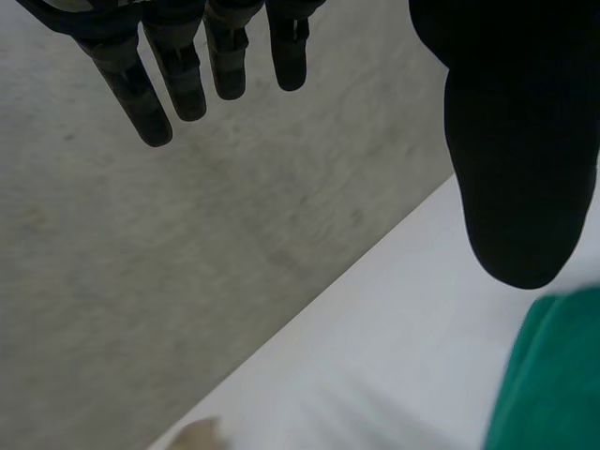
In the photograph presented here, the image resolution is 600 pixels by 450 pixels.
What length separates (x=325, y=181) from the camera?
0.753m

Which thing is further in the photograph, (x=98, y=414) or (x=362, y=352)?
(x=98, y=414)

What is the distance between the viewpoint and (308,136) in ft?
2.449

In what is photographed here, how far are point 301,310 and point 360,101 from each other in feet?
1.504

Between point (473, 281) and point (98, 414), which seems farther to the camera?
point (98, 414)

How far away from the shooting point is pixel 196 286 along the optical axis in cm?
65.6

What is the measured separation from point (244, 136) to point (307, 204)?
0.179 meters

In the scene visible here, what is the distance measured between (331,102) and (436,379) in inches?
23.42

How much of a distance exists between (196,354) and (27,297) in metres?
0.280

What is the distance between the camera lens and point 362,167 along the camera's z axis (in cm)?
78.4

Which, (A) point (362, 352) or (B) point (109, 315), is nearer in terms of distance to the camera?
(A) point (362, 352)

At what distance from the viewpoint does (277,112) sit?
2.383ft

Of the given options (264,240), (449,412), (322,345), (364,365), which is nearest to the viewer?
(449,412)

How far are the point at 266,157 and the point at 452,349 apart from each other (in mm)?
491

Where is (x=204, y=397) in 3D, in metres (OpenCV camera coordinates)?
(-0.170, 0.300, 0.646)

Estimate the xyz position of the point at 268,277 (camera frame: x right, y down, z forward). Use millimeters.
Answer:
(-62, 93, 701)

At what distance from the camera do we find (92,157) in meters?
0.612

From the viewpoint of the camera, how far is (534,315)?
0.284 m

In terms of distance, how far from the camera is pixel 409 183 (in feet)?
2.698

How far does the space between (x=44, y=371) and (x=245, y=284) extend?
1.119 ft

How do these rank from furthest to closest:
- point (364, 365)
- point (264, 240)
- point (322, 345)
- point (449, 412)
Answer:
point (264, 240), point (322, 345), point (364, 365), point (449, 412)

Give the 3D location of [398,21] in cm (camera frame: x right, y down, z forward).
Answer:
(22.5, -47.6, 83.9)

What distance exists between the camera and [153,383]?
2.042 feet
